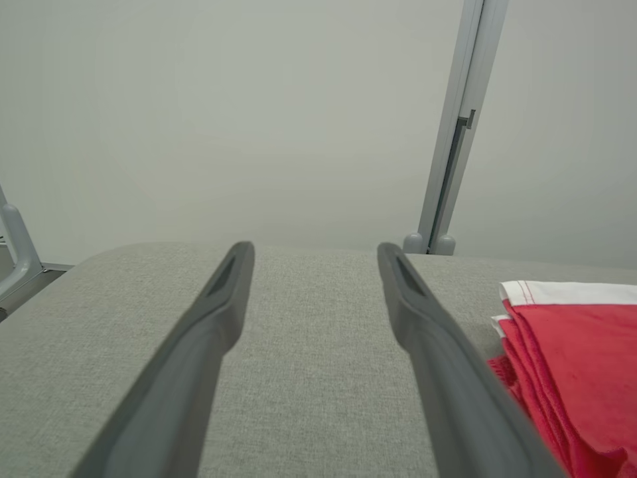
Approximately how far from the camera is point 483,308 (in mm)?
305

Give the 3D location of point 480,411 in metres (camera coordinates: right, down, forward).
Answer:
(0.029, 0.031, 0.057)

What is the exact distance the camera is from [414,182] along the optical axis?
650 mm

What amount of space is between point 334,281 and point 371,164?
363 mm

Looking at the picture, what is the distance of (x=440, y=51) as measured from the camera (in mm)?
531

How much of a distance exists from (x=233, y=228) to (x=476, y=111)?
21.74 inches

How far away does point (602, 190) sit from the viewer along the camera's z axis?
61.2 cm

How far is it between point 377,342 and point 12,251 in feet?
3.539

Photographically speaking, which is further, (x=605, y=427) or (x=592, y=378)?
(x=592, y=378)

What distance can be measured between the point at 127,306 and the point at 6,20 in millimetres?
675

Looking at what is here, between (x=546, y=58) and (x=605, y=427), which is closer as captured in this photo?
(x=605, y=427)

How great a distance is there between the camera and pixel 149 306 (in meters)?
0.311

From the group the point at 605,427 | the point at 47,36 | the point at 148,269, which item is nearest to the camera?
the point at 605,427

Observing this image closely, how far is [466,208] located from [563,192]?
18.6 centimetres

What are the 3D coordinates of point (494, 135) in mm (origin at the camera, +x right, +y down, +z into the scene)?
(324, -192, 589)

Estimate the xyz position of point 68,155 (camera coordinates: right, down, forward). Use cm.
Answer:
(-54.6, -18.3, 70.0)

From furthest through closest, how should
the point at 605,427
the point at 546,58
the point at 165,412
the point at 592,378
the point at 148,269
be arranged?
1. the point at 546,58
2. the point at 148,269
3. the point at 592,378
4. the point at 605,427
5. the point at 165,412

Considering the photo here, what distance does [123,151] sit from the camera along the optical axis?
68.4 centimetres

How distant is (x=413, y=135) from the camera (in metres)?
0.604

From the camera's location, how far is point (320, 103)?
59.3 centimetres

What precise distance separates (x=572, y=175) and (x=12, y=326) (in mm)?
858

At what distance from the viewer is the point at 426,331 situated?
7.4 centimetres
